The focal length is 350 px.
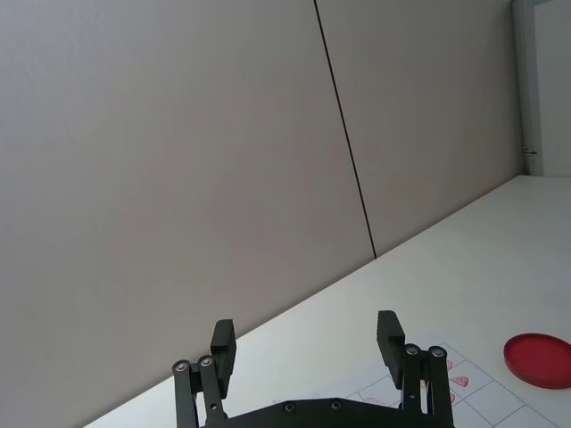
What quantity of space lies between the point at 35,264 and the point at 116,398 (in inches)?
7.12

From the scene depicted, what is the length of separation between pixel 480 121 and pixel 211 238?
53.9 centimetres

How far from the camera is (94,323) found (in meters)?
0.387

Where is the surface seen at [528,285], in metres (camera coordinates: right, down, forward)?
(0.293, 0.094, 0.422)

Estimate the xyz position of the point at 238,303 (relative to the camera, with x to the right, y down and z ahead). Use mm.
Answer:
(-64, 126, 464)

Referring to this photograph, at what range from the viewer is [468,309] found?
1.329 ft

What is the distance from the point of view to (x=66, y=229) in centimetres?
36.5

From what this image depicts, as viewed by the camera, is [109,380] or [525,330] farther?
[109,380]

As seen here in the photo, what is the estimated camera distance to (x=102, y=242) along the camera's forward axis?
383mm

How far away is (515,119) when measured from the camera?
0.697 meters

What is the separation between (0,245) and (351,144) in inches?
17.19

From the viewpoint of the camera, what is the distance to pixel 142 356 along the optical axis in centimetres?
41.5

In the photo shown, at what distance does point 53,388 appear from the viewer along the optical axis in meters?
0.374

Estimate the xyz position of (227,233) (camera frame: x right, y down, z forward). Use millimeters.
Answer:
(-76, 31, 447)

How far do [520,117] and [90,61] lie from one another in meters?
0.757

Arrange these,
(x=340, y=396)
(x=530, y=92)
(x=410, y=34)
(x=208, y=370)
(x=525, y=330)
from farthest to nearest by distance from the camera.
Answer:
(x=530, y=92)
(x=410, y=34)
(x=525, y=330)
(x=340, y=396)
(x=208, y=370)

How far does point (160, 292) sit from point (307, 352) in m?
0.186

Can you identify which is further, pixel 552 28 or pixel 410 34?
pixel 552 28

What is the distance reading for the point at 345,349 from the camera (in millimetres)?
389

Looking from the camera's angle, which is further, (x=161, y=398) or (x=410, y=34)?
(x=410, y=34)

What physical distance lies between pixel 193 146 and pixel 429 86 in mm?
403

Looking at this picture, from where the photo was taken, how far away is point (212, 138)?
1.391 feet

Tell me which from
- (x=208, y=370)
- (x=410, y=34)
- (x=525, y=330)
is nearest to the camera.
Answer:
(x=208, y=370)
